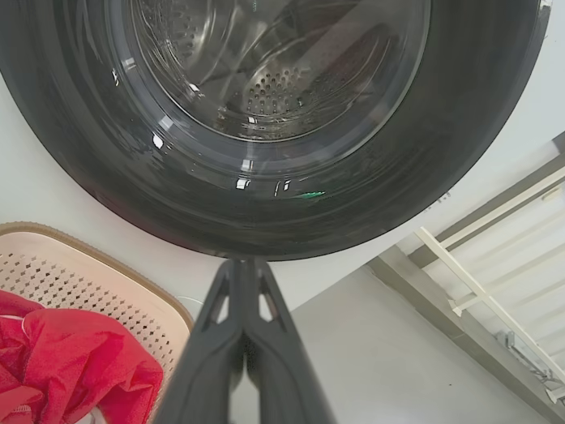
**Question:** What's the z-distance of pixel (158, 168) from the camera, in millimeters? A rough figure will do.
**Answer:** 463mm

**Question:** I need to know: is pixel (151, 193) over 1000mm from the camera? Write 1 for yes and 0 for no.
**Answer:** 0

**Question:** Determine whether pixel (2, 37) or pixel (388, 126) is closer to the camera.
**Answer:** pixel (2, 37)

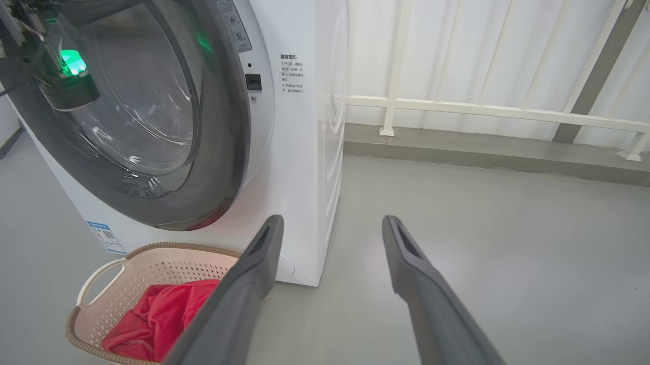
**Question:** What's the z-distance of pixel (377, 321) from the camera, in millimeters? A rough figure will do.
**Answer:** 550mm

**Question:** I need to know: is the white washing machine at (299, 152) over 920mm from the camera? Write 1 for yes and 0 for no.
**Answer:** 0

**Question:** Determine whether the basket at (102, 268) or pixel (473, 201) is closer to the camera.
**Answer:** the basket at (102, 268)

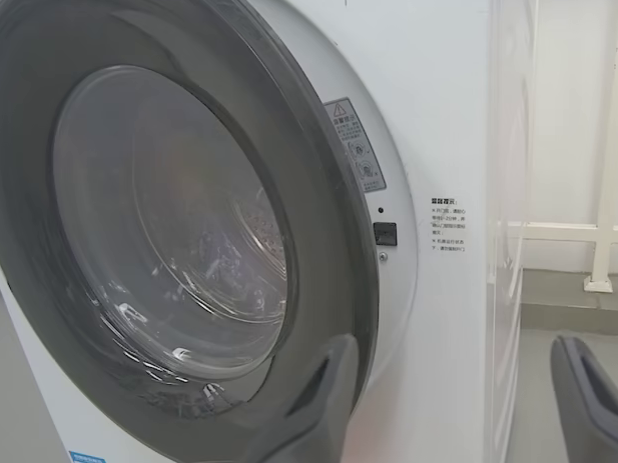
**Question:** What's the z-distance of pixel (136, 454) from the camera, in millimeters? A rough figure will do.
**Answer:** 689mm

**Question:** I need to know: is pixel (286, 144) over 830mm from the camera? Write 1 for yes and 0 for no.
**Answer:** 0

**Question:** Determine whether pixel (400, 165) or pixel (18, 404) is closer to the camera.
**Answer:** pixel (400, 165)

